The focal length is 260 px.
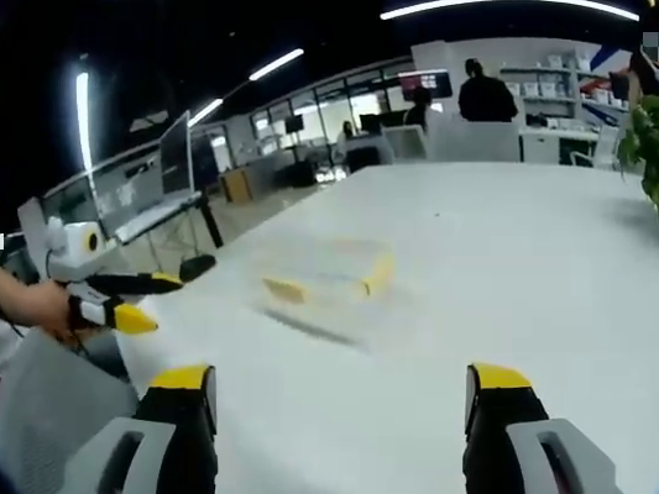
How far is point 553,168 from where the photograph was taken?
26.00 inches

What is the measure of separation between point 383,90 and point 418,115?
345.1 centimetres

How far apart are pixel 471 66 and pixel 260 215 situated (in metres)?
3.341

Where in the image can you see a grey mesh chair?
(51, 416)

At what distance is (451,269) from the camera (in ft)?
1.122

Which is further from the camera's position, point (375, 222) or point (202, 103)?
point (202, 103)

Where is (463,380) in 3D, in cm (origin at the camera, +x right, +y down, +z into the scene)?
(11.7, 12.0, 18.9)

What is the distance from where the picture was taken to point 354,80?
485.0 cm

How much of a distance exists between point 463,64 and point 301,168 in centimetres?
401.8

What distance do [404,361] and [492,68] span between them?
579.6 cm

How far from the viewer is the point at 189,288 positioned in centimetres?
49.2

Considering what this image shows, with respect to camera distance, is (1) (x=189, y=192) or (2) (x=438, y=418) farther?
(1) (x=189, y=192)

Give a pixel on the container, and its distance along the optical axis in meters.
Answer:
(329, 272), 0.420 meters

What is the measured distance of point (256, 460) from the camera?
0.162m

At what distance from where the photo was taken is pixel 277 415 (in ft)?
0.673

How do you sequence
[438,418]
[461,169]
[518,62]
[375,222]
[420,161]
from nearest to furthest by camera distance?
[438,418] → [375,222] → [461,169] → [420,161] → [518,62]

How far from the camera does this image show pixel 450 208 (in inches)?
21.45

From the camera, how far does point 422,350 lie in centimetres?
23.7

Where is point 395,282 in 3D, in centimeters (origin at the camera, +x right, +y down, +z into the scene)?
(9.1, 4.9, 35.4)
